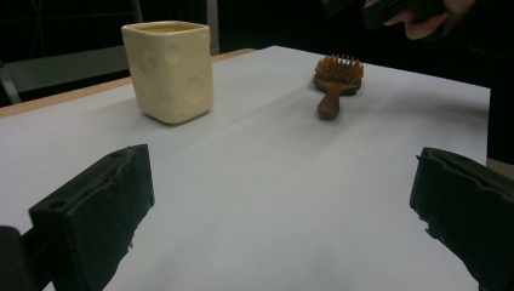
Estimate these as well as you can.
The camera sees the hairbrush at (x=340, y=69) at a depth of 457 millimetres.
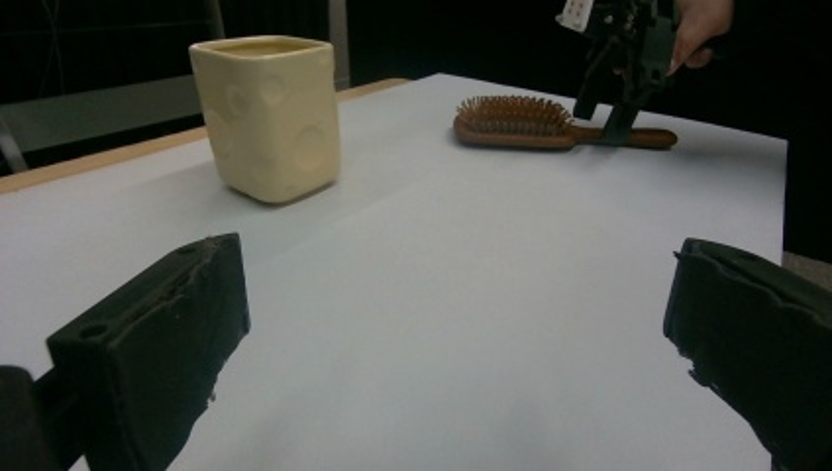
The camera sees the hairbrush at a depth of 445 millimetres.
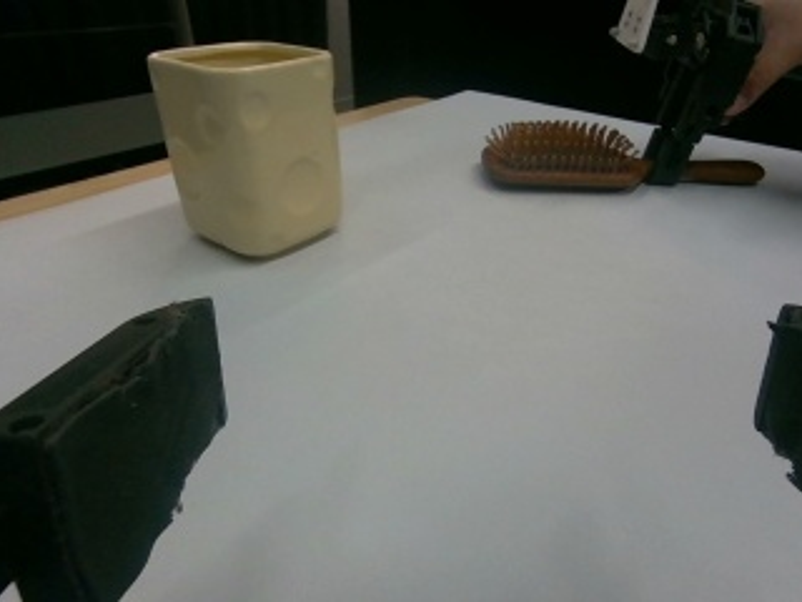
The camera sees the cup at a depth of 276 millimetres.
